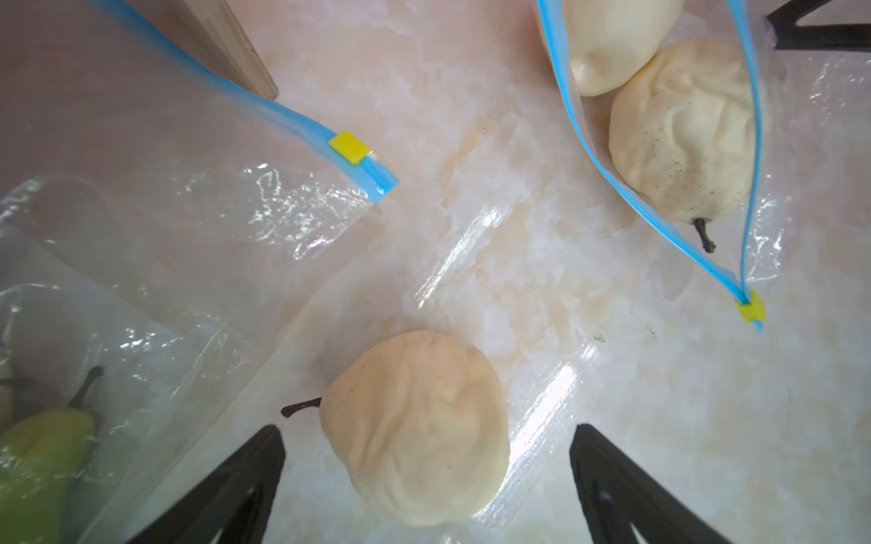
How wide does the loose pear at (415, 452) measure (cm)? 7.2 centimetres
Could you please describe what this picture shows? A pale, pear-like object with a dark stem lies on a shiny marbled surface between two black gripper fingers, with clear blue-edged zip bags holding more pear-like objects nearby.
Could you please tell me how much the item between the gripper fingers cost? I'm sorry, but I can't tell its price from the photo.
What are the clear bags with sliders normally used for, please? Storing food or small items.
